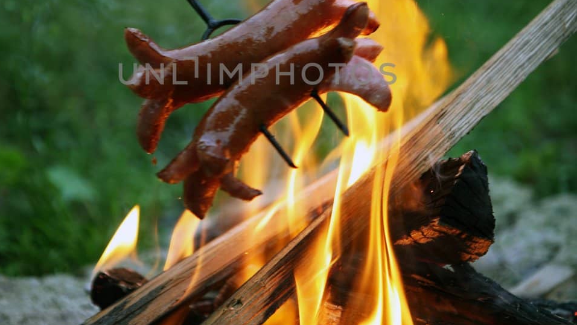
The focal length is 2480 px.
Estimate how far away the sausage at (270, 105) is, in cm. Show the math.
Endpoints: (159, 177), (367, 38)
Real size ~ 14.0 cm
Size in the image = sqrt((367 - 159)**2 + (177 - 38)**2) = 250 px
Depth = focal length * real size / size in the image = 2480 * 14.0 / 250 = 138.9 cm
